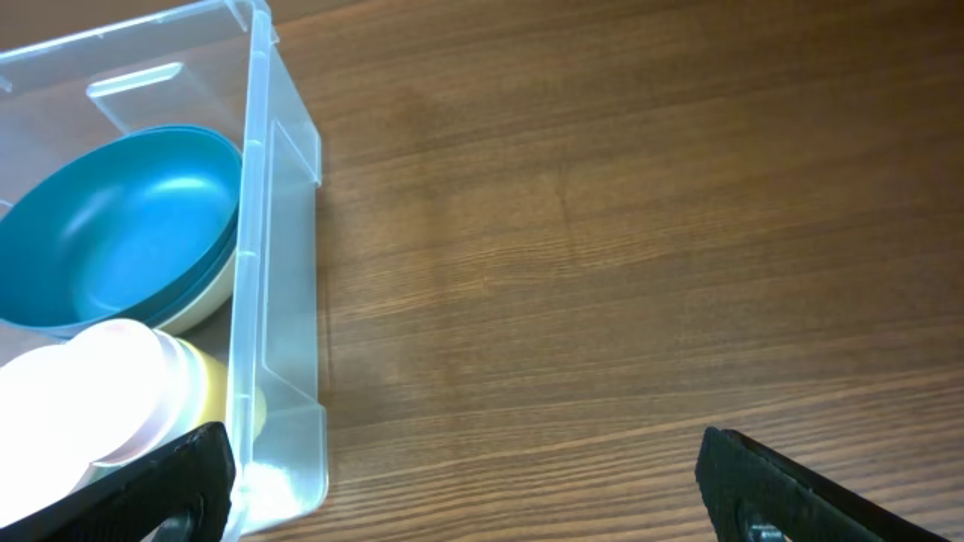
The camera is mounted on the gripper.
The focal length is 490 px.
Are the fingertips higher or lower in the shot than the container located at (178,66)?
lower

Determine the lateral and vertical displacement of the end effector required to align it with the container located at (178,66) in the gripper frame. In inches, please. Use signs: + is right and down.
(-9.9, -2.3)

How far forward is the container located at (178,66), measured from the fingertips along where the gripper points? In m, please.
0.363

